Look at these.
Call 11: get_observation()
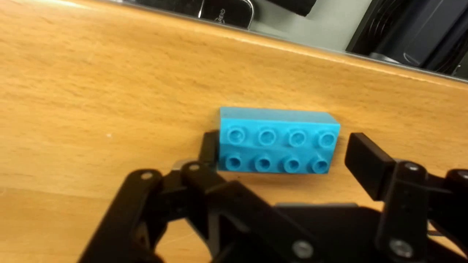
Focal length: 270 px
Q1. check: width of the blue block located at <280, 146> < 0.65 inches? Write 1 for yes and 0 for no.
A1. 0

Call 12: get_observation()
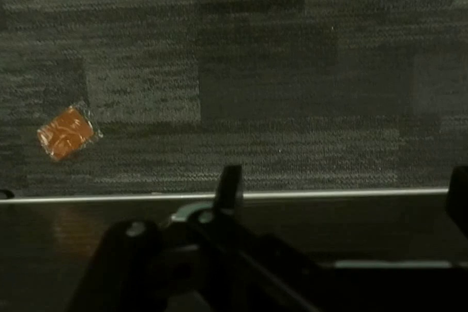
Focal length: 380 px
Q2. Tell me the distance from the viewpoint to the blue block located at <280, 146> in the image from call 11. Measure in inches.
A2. 6 inches

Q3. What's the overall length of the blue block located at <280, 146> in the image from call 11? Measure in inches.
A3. 3 inches

